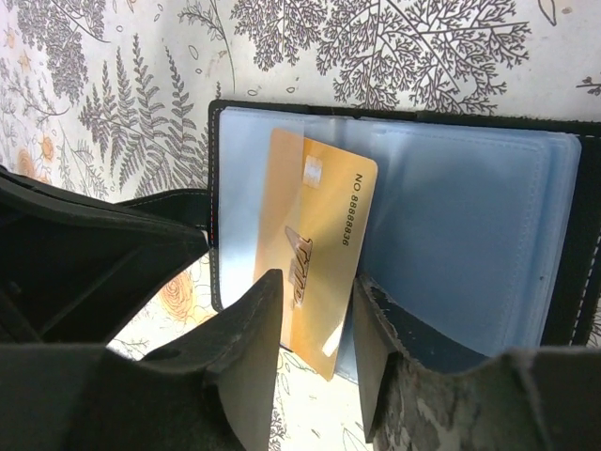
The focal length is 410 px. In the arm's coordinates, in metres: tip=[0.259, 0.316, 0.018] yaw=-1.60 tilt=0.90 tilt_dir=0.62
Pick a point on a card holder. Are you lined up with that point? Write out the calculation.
Card holder: at (499, 164)
Spot straight below the gripper: (319, 279)
Gap right in the picture: about 0.059 m
Gap up in the picture: about 0.043 m
Picture right, in the arm's axes = (cos(yaw), sin(yaw)) = (cos(-1.60), sin(-1.60)) = (-0.029, -1.000)
Picture up, in the arm's axes = (-sin(yaw), cos(yaw)) = (1.000, -0.029)
Move = gap right * picture right + gap up * picture up = 0.059 * (-0.029, -1.000) + 0.043 * (1.000, -0.029) = (0.041, -0.060) m
Goal = tip + move = (0.259, 0.316) + (0.041, -0.060) = (0.300, 0.256) m
Length of the move = sqrt(0.041^2 + (-0.060)^2) = 0.073 m
Lined up (within 0.02 m)? 0.073 >= 0.02, so no
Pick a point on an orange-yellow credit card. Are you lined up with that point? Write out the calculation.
Orange-yellow credit card: at (319, 178)
Spot straight below the gripper: (319, 279)
Gap right in the picture: about 0.001 m
Gap up in the picture: about 0.037 m
Picture right, in the arm's axes = (cos(yaw), sin(yaw)) = (cos(-1.60), sin(-1.60)) = (-0.029, -1.000)
Picture up, in the arm's axes = (-sin(yaw), cos(yaw)) = (1.000, -0.029)
Move = gap right * picture right + gap up * picture up = 0.001 * (-0.029, -1.000) + 0.037 * (1.000, -0.029) = (0.037, -0.002) m
Goal = tip + move = (0.259, 0.316) + (0.037, -0.002) = (0.296, 0.314) m
Length of the move = sqrt(0.037^2 + (-0.002)^2) = 0.037 m
Lined up (within 0.02 m)? 0.037 >= 0.02, so no
